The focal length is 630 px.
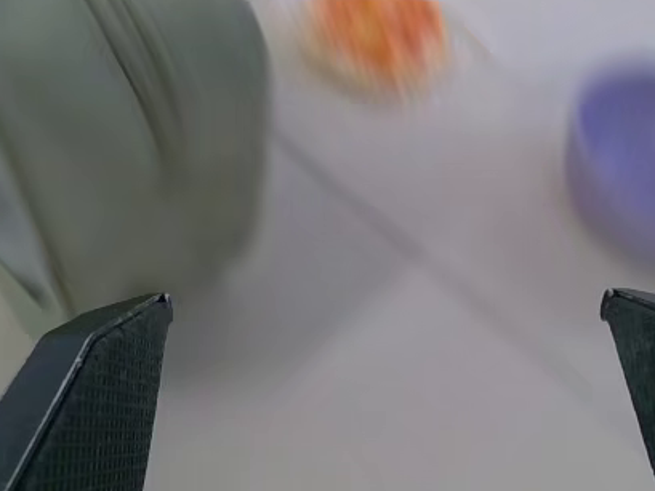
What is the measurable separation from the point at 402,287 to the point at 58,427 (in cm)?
30.1

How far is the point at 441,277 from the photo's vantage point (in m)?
0.36

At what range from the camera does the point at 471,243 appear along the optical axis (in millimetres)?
374

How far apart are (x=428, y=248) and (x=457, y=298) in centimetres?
3.5

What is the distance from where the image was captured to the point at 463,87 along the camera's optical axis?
0.44 metres

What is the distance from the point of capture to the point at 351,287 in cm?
34.9

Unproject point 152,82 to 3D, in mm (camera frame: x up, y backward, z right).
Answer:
(53, -208, -57)

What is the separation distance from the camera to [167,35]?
0.21 metres

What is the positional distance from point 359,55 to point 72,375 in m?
0.40

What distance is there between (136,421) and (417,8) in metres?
0.45

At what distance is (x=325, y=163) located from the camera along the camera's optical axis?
39.0cm

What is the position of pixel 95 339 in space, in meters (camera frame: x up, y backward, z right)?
(-0.011, -0.075, -0.028)

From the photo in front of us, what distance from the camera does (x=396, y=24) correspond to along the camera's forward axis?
1.502ft

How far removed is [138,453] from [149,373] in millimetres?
12

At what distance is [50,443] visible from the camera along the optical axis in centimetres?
6.1

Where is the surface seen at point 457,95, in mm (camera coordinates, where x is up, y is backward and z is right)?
(102, -436, 88)

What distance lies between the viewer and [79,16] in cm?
19.6
